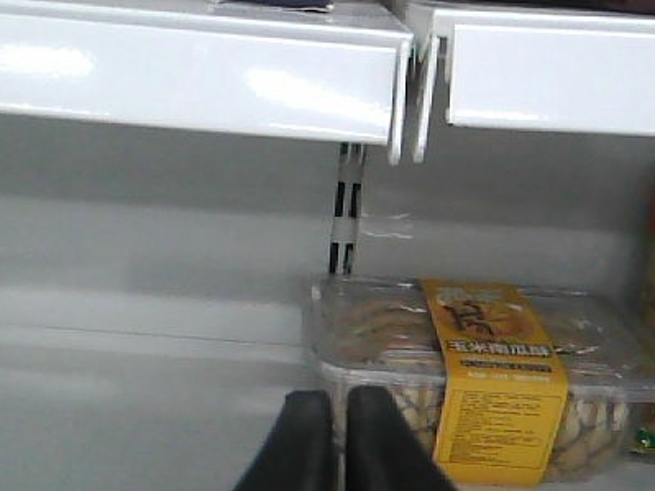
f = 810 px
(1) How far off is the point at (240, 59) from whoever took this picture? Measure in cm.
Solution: About 23.5 centimetres.
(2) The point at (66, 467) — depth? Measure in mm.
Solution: About 520 millimetres.
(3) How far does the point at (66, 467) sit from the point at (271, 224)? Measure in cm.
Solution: About 22.6 centimetres.
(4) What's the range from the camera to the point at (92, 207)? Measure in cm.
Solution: About 62.1 centimetres.
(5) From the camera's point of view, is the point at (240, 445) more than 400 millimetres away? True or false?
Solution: True.
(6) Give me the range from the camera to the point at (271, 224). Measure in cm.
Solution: About 62.6 centimetres.
